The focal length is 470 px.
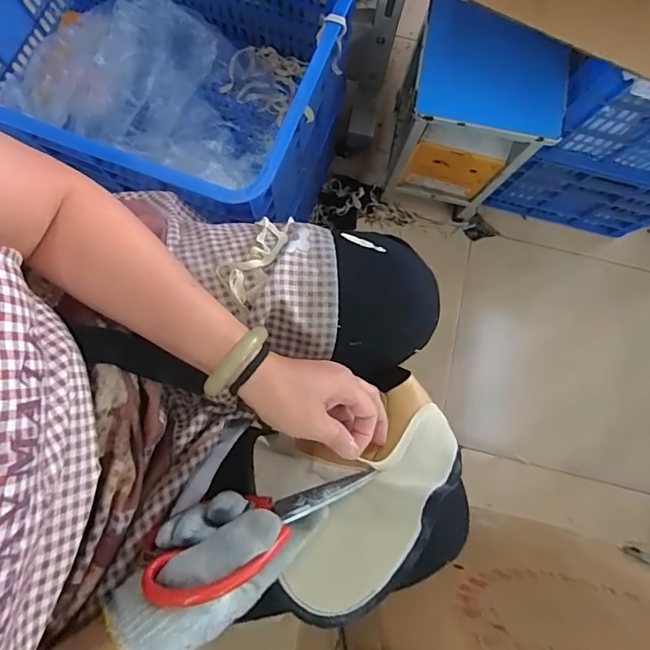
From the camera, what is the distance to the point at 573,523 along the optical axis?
1.072 meters

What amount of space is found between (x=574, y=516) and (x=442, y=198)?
0.716m

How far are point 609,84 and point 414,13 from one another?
0.652 metres

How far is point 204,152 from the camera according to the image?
0.795 m

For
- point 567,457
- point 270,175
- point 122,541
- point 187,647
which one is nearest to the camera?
point 187,647

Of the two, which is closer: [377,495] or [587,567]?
[377,495]

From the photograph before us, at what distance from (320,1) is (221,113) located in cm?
26.4

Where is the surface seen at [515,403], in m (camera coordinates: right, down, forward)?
(0.426, 0.157, 1.120)

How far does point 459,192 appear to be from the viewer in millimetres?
982

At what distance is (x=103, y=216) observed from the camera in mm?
349

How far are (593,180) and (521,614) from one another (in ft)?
2.450

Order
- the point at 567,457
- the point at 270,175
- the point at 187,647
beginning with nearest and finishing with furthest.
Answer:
the point at 187,647 → the point at 270,175 → the point at 567,457

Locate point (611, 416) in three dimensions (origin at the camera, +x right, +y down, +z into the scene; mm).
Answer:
(644, 186, 1133)

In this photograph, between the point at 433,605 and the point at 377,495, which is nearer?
the point at 377,495

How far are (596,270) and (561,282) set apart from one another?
8.4 centimetres

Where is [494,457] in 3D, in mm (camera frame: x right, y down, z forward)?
(361, 262, 1084)

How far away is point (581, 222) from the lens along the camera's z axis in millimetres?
1097

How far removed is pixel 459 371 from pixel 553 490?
0.991ft

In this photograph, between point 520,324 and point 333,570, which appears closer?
point 333,570

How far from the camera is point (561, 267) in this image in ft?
3.730

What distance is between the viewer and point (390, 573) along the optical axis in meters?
0.389

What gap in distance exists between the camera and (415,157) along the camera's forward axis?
0.886 m

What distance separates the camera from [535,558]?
81.2cm
